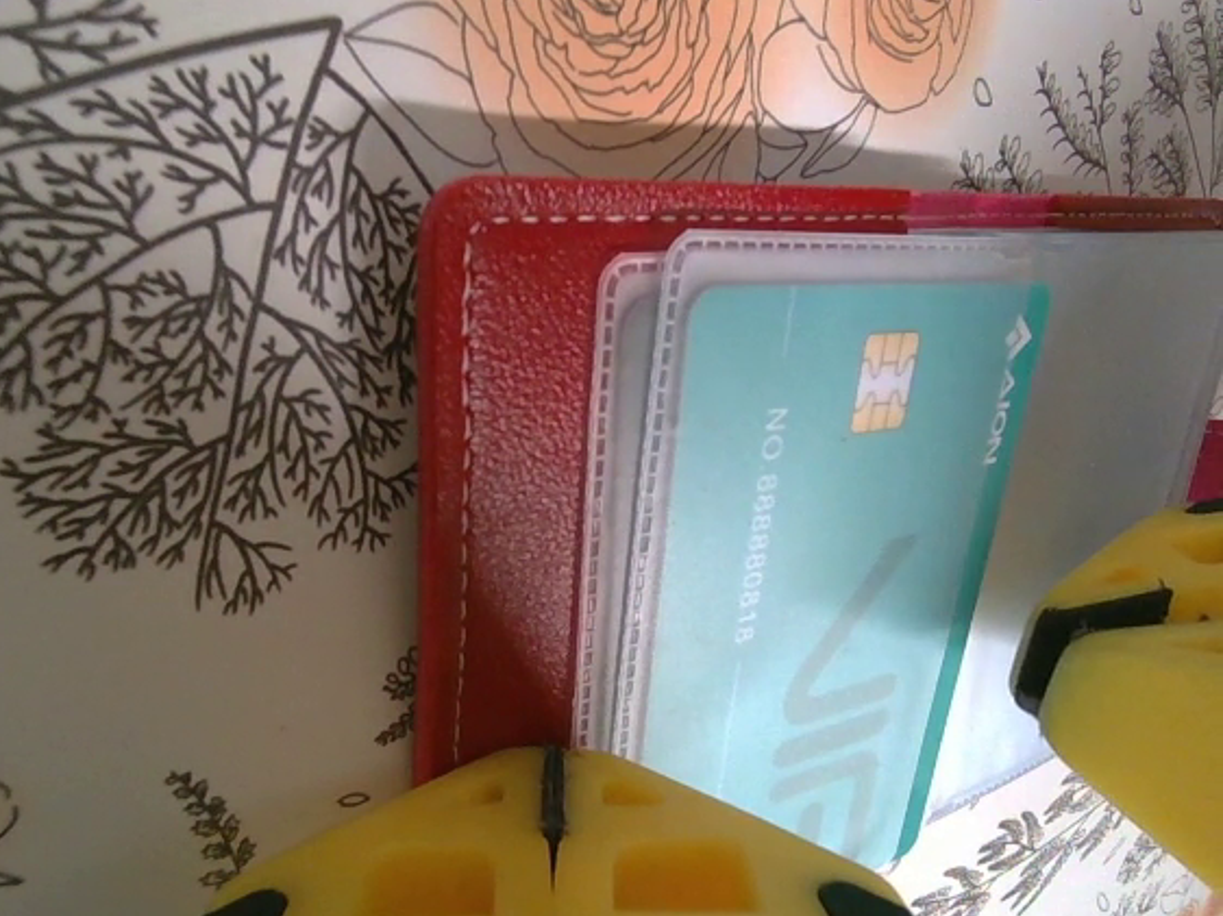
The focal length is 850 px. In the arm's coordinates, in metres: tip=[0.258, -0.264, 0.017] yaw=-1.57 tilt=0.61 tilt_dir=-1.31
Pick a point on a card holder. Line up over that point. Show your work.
Card holder: pixel (505, 436)
Where the gripper would land: (527, 771)
Error right in the picture ~ -0.007 m
Error up in the picture ~ 0.043 m
Picture right, in the arm's axes = (cos(yaw), sin(yaw)) = (cos(-1.57), sin(-1.57)) = (0.001, -1.000)
Picture up, in the arm's axes = (-sin(yaw), cos(yaw)) = (1.000, 0.001)
Move = error right * picture right + error up * picture up = -0.007 * (0.001, -1.000) + 0.043 * (1.000, 0.001) = (0.043, 0.007) m
Target = tip + move = (0.258, -0.264) + (0.043, 0.007) = (0.301, -0.257) m
Distance to move = sqrt(0.043**2 + 0.007**2) = 0.044 m
Lined up already (within 0.02 m)? 0.044 >= 0.02, so no
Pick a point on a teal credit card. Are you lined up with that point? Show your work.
Teal credit card: pixel (834, 547)
Where the gripper would land: (527, 771)
Error right in the picture ~ 0.035 m
Error up in the picture ~ 0.024 m
Picture right, in the arm's axes = (cos(yaw), sin(yaw)) = (cos(-1.57), sin(-1.57)) = (0.001, -1.000)
Picture up, in the arm's axes = (-sin(yaw), cos(yaw)) = (1.000, 0.001)
Move = error right * picture right + error up * picture up = 0.035 * (0.001, -1.000) + 0.024 * (1.000, 0.001) = (0.024, -0.035) m
Target = tip + move = (0.258, -0.264) + (0.024, -0.035) = (0.282, -0.299) m
Distance to move = sqrt(0.024**2 + (-0.035)**2) = 0.042 m
Lined up (within 0.02 m)? 0.042 >= 0.02, so no
